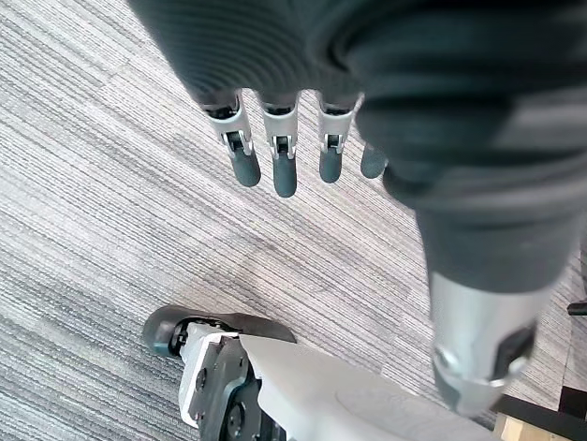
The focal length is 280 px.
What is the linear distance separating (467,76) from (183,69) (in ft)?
0.22

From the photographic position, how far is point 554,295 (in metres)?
0.53

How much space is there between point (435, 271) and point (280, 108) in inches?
3.75

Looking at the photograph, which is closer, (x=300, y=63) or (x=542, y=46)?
(x=542, y=46)

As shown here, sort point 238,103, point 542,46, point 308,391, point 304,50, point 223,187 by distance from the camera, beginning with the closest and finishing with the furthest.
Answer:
point 542,46 → point 304,50 → point 308,391 → point 238,103 → point 223,187

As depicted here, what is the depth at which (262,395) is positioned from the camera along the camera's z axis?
10.0 centimetres

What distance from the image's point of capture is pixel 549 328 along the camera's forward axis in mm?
512

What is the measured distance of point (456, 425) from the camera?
7.2 centimetres

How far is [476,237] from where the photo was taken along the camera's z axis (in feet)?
0.16

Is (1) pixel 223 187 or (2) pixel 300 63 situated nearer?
(2) pixel 300 63

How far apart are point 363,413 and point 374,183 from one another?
0.43 metres

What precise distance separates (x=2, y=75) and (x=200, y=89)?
45.8cm

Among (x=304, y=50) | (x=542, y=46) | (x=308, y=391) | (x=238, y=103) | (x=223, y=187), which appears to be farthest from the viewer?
(x=223, y=187)

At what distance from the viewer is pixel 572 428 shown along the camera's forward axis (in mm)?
259

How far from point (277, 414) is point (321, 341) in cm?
32.9

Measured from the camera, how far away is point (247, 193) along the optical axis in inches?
16.21

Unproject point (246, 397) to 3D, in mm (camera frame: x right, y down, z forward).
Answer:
(-20, 74, 117)

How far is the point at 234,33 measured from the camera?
6.2cm

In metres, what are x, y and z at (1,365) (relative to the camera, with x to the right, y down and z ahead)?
(-0.323, 0.161, 0.310)

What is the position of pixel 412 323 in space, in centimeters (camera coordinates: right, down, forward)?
(18.8, 16.3, 43.6)

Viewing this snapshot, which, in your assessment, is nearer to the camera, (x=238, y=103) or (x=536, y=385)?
(x=238, y=103)

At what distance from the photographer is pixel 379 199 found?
46.7cm

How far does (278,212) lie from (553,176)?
14.91 inches
